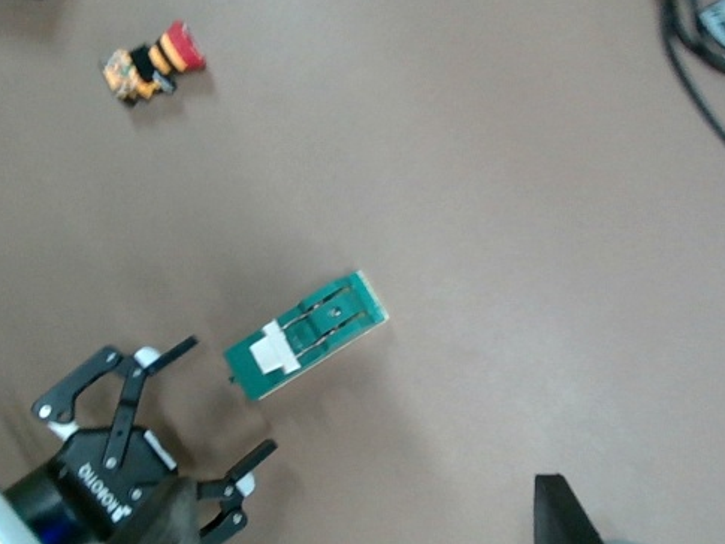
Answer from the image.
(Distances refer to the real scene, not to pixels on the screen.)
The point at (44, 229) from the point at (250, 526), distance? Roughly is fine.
12 inches
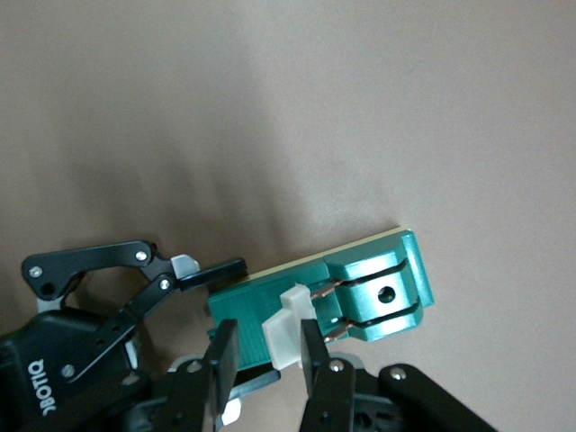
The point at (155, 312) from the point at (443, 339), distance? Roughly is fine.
7 inches
